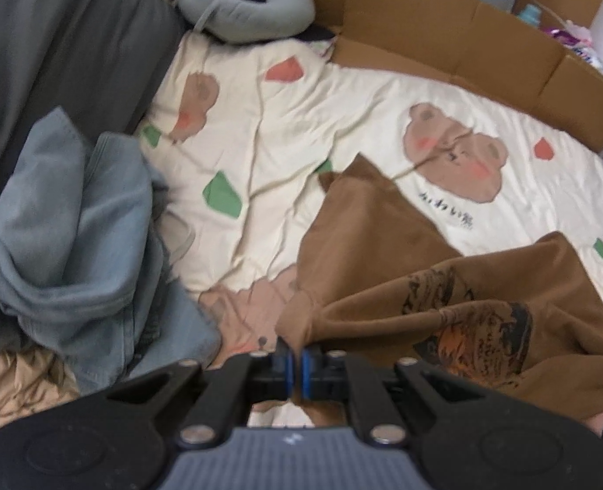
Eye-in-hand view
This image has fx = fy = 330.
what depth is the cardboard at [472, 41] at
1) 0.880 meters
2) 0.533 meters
2
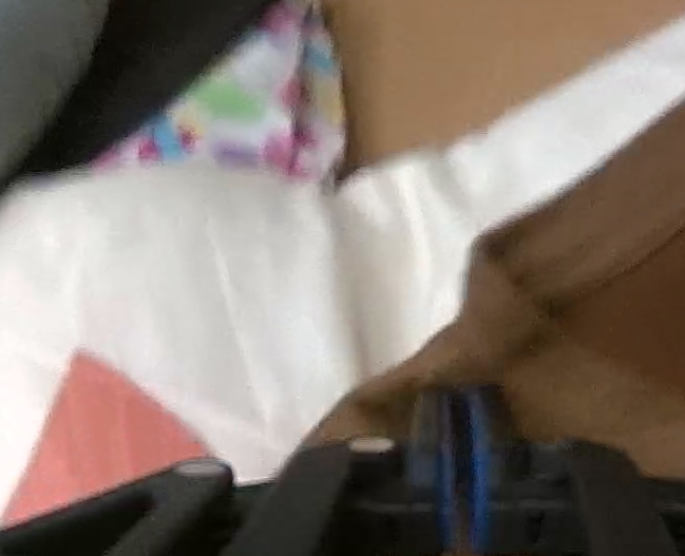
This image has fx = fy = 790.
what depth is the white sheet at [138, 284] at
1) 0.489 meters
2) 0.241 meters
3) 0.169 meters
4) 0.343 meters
3
